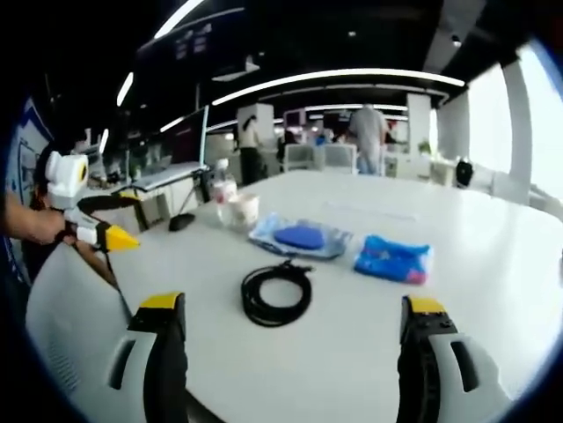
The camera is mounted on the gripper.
what depth is pixel (217,290) at
Round it. Tell me briefly. The depth at pixel (217,290) is 0.3 meters.
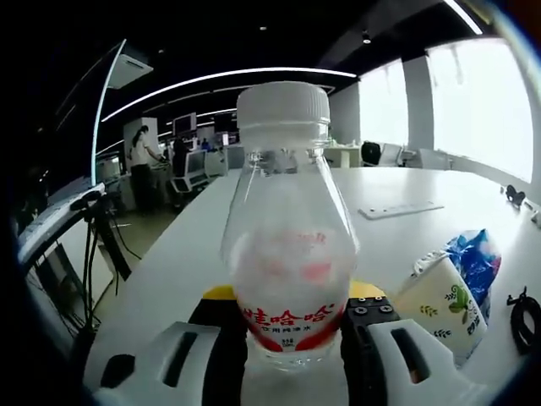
what depth is pixel (247,68) at
Round it. Tell me briefly. The depth at pixel (247,68) is 3.0 meters.
